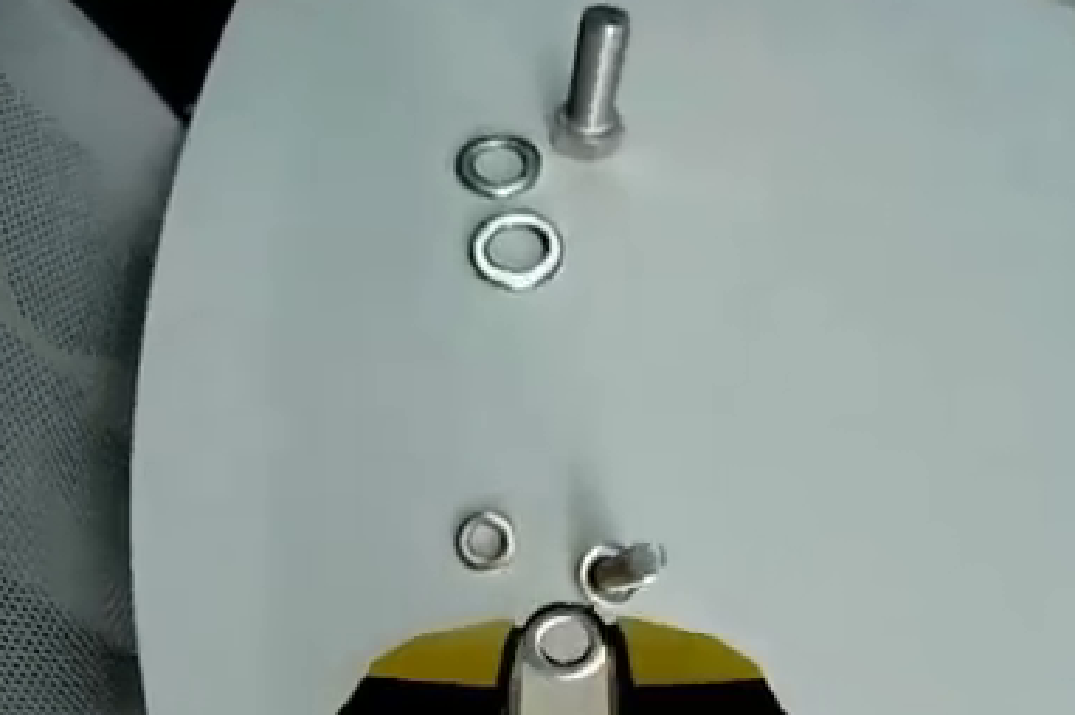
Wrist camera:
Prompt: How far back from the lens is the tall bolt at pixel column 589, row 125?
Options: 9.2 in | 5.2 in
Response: 9.2 in

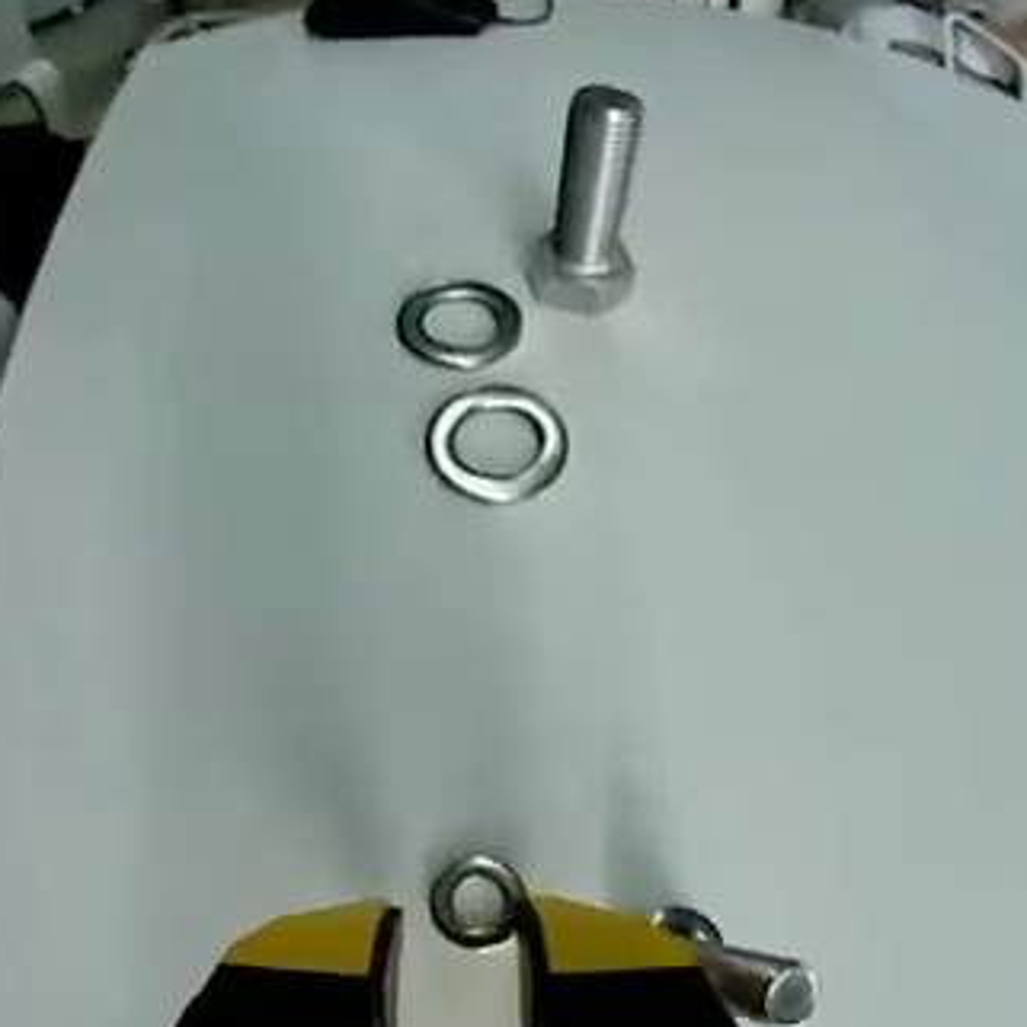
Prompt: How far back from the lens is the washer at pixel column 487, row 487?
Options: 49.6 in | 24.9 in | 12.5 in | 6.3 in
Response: 6.3 in

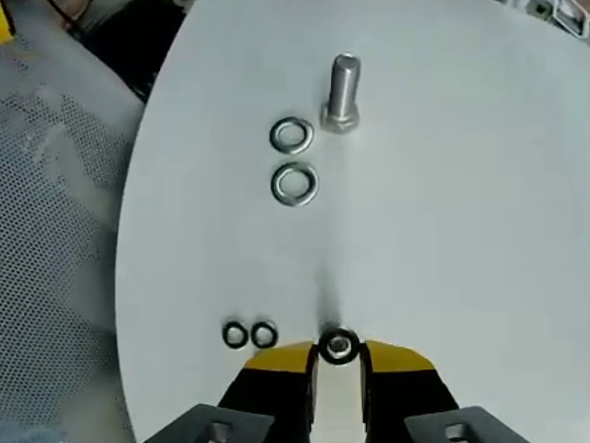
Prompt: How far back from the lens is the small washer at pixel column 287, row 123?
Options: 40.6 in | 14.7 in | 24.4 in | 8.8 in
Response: 8.8 in

